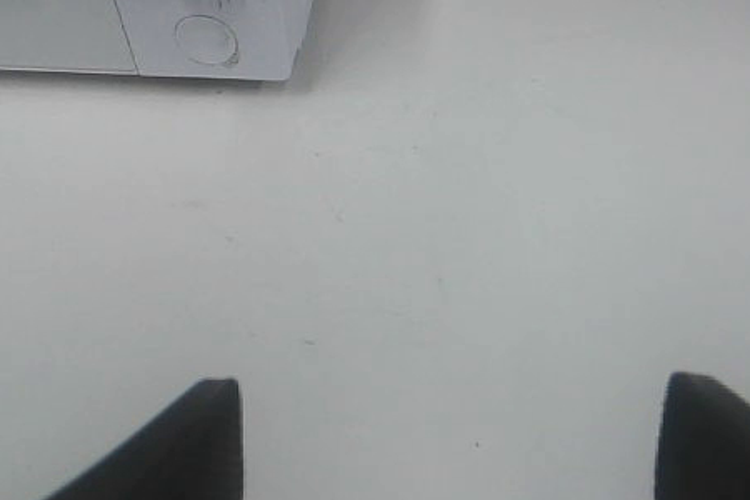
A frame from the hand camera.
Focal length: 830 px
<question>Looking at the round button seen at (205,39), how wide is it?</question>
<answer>0.036 m</answer>
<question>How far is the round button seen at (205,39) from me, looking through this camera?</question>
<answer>0.492 m</answer>
